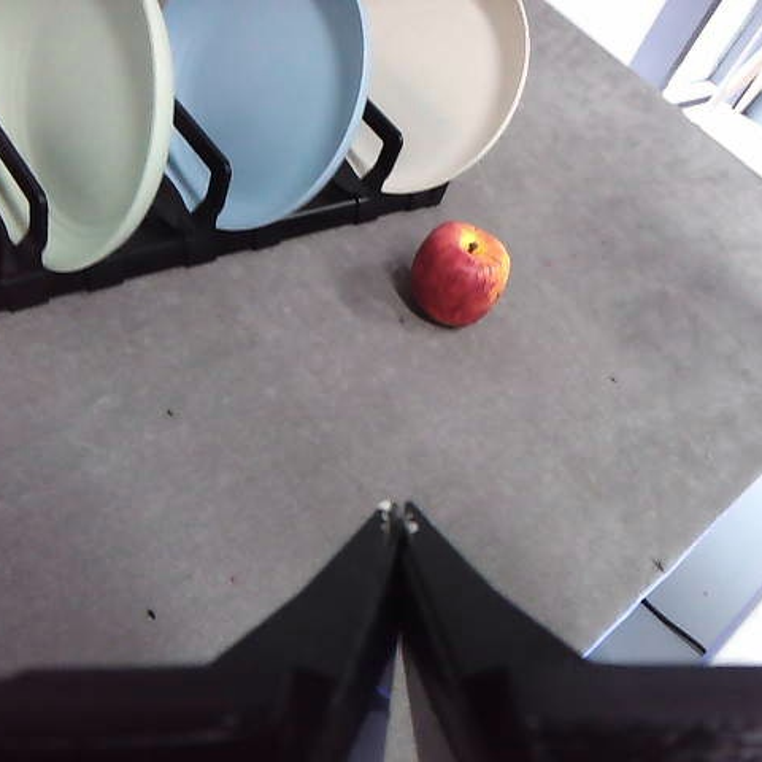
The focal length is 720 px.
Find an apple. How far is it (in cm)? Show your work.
Position in the image: (461, 262)
Edge pixels: (429, 317), (486, 232)
Span in pixels = sqrt((486 - 429)**2 + (317 - 232)**2) = 102 px
True span ~ 7.5 cm
Distance from the camera = focal length * true span / span in pixels = 720 * 7.5 / 102 = 52.9 cm
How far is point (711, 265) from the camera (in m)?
0.745
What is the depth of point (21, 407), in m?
0.408
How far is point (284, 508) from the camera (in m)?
0.418
